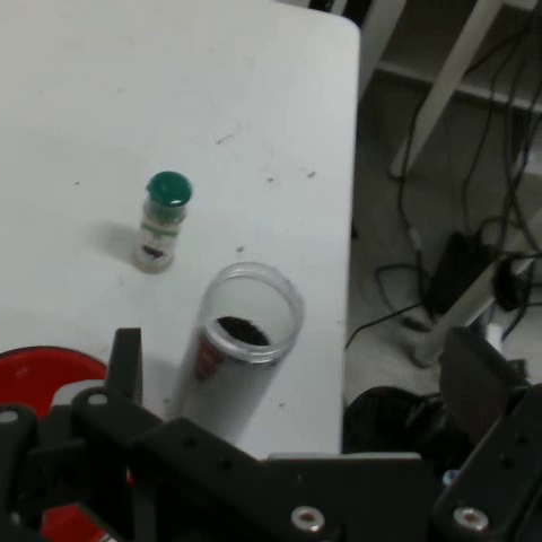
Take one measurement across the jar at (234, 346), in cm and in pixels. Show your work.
True size ~ 5.7 cm
Edge pixels: (195, 328), (278, 367)
Size in pixels = sqrt((278 - 195)**2 + (367 - 328)**2) = 92 px
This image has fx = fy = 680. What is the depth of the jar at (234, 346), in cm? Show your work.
Depth = focal length * true size / size in pixels = 680 * 5.7 / 92 = 42.1 cm
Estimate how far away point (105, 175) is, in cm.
68.5
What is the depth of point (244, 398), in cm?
45.9
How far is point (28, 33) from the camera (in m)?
0.788
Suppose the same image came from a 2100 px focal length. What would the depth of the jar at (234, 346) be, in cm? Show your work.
Depth = focal length * true size / size in pixels = 2100 * 5.7 / 92 = 130.1 cm
